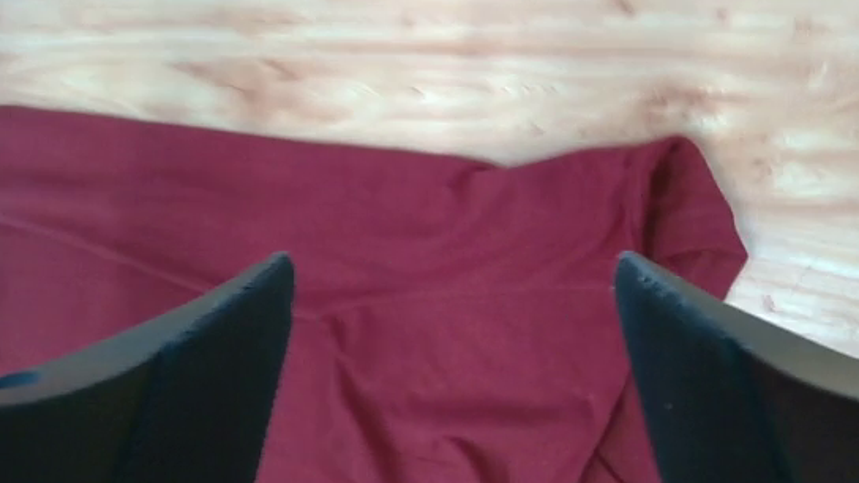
Prompt: What's the distance between the gripper's fingertips and the red cloth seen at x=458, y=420?
Response: The distance from the fingertips to the red cloth is 282 millimeters.

